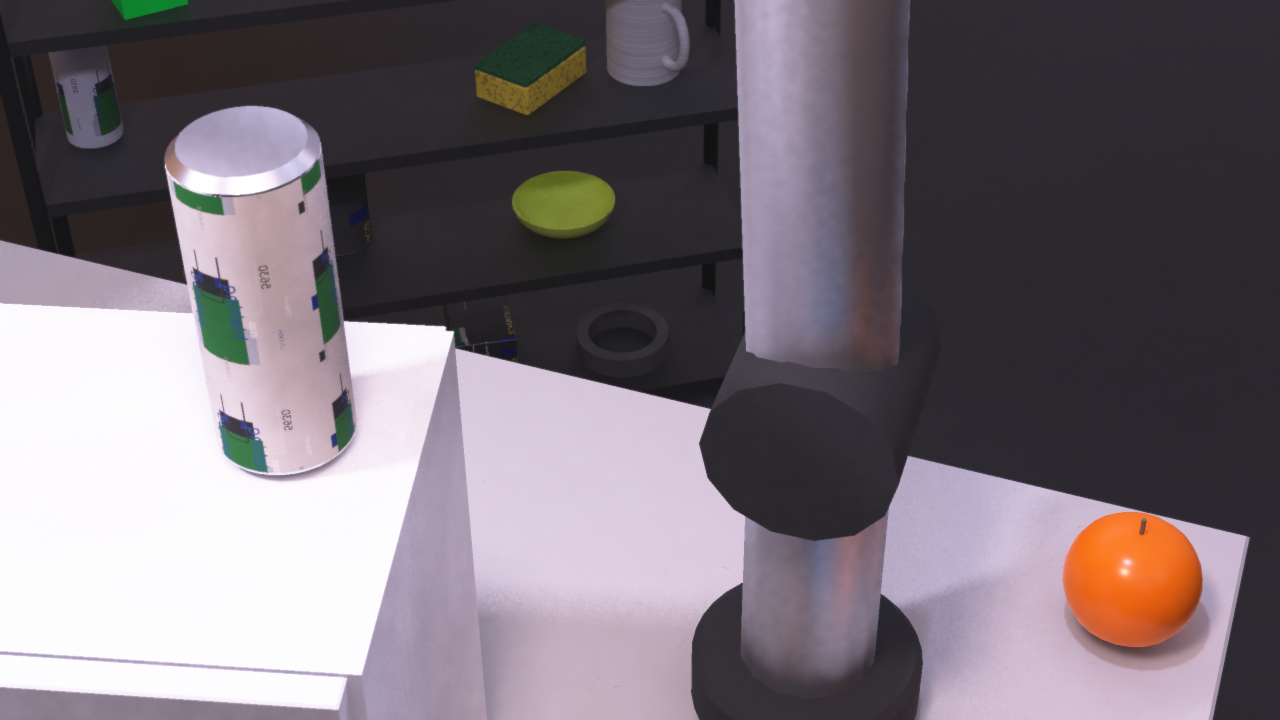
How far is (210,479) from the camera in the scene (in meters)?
0.748

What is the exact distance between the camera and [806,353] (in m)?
0.843

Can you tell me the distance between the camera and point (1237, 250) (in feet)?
7.784

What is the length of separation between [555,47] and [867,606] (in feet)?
3.713

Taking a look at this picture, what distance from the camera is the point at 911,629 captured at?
3.323 ft

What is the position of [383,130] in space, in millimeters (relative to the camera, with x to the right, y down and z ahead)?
(-249, -222, 1936)

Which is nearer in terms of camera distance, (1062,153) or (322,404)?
(322,404)

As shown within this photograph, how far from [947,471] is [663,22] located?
35.69 inches

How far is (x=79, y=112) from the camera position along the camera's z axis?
1881 mm

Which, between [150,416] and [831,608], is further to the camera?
[831,608]

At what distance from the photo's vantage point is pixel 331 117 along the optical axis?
1.955 meters

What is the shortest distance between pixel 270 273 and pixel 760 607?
0.357m

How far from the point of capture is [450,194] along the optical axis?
247.8cm

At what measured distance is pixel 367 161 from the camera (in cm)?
189.7

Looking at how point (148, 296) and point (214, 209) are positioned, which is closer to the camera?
point (214, 209)

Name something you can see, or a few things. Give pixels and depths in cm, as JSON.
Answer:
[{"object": "can", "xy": [263, 287], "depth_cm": 68.9}]

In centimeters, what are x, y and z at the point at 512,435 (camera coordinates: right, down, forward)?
(-7.5, 4.5, 118.2)

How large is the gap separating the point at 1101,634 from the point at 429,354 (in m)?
0.417
